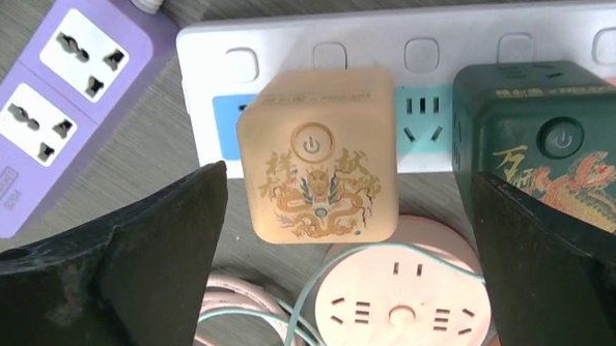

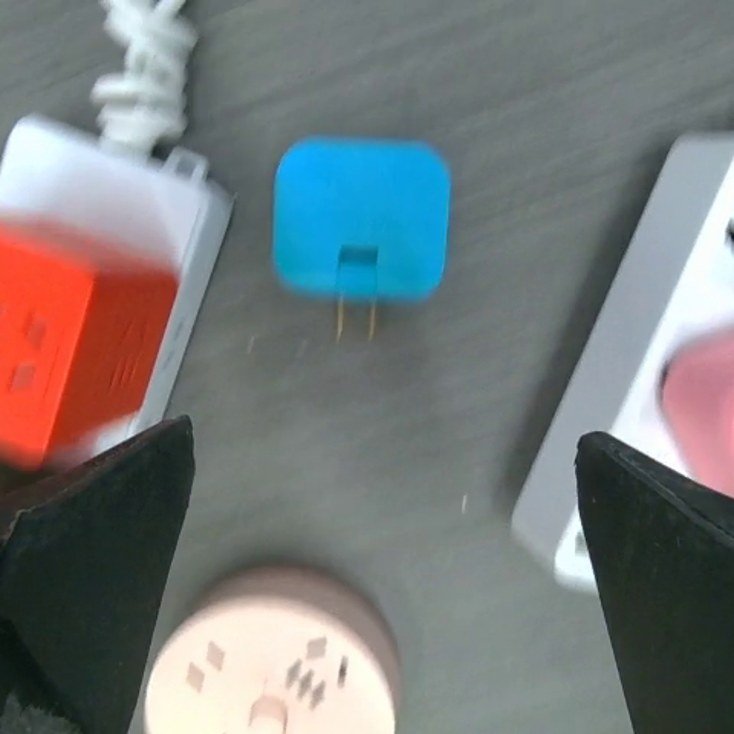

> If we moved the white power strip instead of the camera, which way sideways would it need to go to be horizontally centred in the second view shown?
Right
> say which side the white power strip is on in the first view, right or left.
Right
